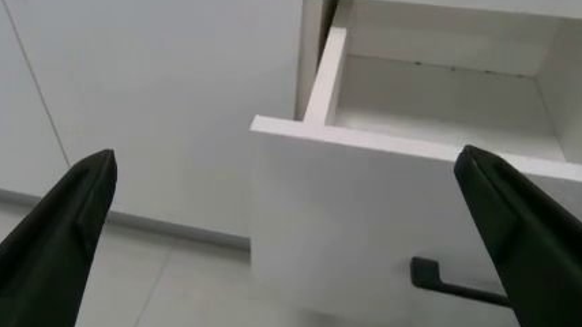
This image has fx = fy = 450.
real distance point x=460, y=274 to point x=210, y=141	393 millimetres.
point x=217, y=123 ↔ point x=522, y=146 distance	396 millimetres.
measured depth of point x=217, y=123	618 millimetres.
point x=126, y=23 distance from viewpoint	549 millimetres.
